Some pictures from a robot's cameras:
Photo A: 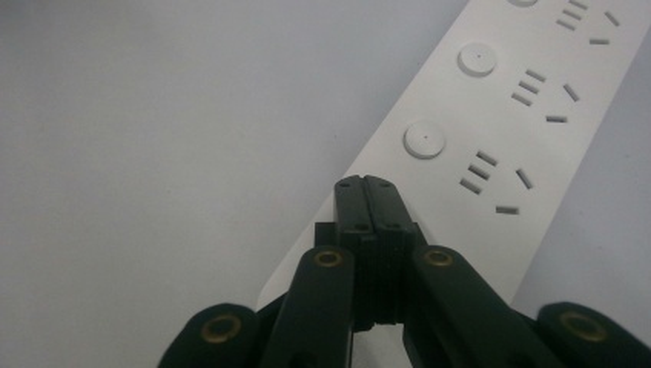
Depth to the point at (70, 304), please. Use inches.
Looks like 5.3 inches.
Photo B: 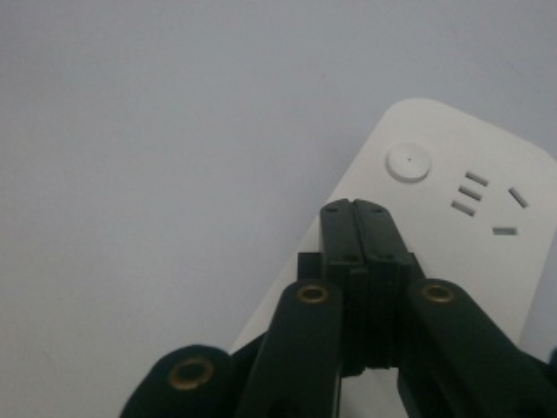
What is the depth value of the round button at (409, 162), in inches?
4.9 inches, roughly.
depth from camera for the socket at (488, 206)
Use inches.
I'd say 4.6 inches.
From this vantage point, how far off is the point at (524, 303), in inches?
Looks like 4.0 inches.
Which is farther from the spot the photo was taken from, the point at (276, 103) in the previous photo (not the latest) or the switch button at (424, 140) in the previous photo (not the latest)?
The point at (276, 103) in the previous photo (not the latest) is farther.
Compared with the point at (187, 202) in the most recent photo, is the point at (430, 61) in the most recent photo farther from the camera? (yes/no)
Yes.
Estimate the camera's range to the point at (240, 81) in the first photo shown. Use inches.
6.6 inches or so.
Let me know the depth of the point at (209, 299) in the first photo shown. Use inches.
5.3 inches.
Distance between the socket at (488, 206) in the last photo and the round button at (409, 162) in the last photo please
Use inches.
That's roughly 1.1 inches.
